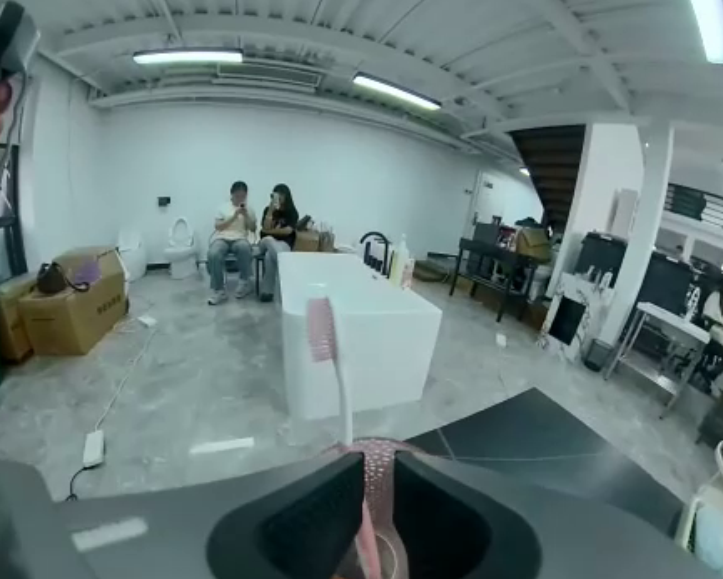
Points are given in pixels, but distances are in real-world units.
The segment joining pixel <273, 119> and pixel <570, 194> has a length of 494.6 centimeters.
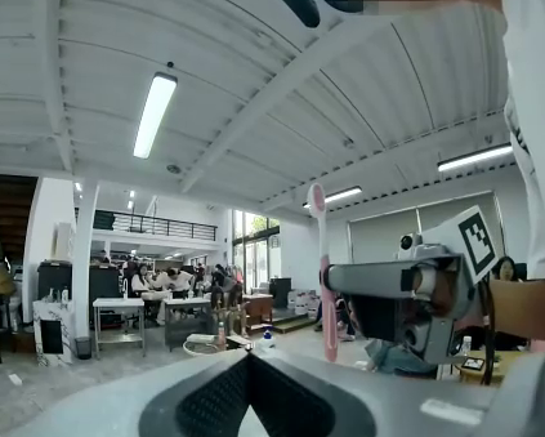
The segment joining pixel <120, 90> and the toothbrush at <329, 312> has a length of 243.8 centimeters.
